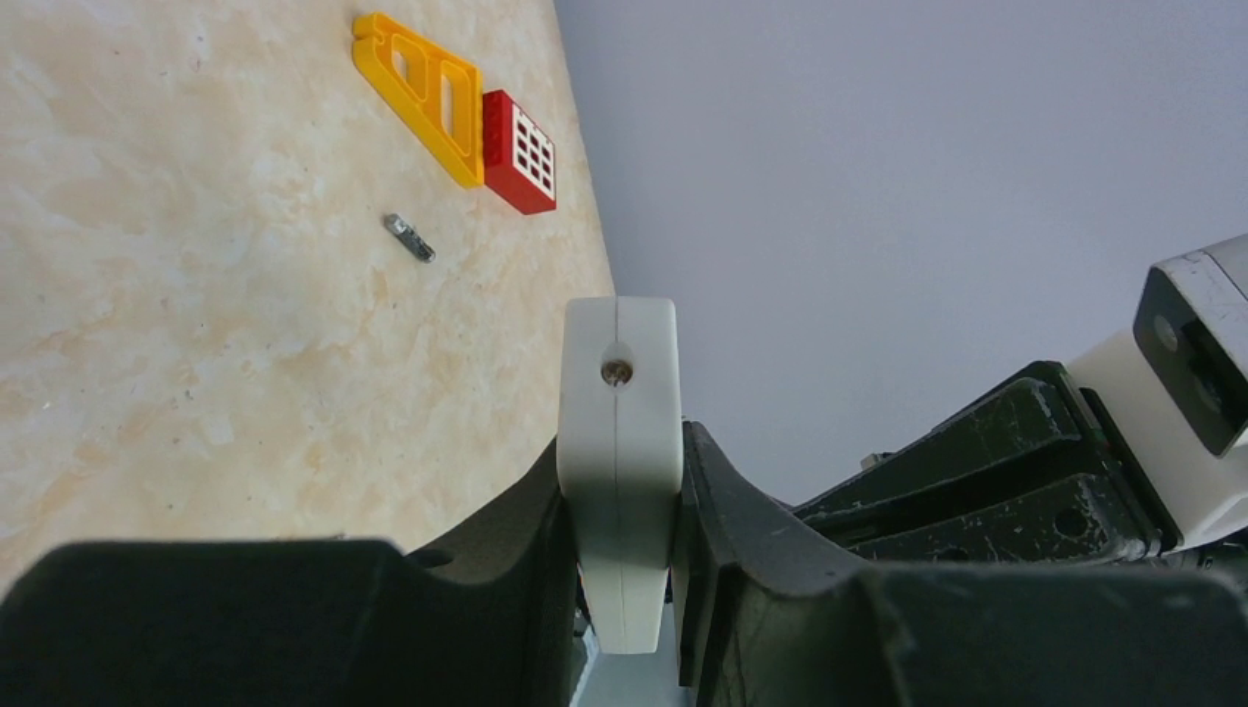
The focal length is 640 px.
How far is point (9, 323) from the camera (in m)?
0.208
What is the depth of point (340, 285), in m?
0.355
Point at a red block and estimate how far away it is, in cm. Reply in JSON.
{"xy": [518, 152], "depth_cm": 51.1}
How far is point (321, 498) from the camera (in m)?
0.325
